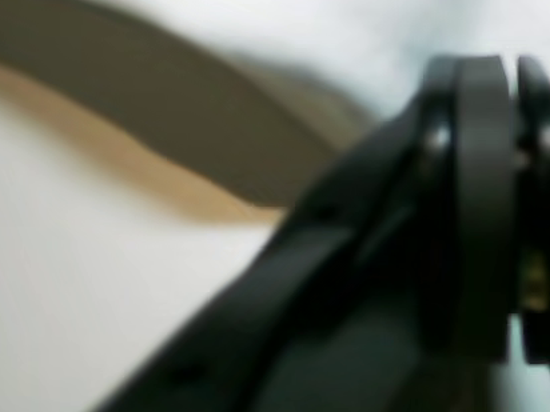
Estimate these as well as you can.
From the viewpoint of this photo, point column 60, row 411 is 12 cm away.
From the lens, point column 74, row 287 is about 13 cm away.
Of point column 549, row 122 and point column 39, row 302, the one sitting further away is point column 39, row 302.
Point column 247, row 402 is at a depth of 6 cm.
The actual distance between point column 247, row 402 and point column 74, row 287 is close to 7 cm.
Relative to the camera, point column 252, row 139 sits at a depth of 13 cm.
Relative to the camera, point column 158, row 280 sits at a depth of 13 cm.
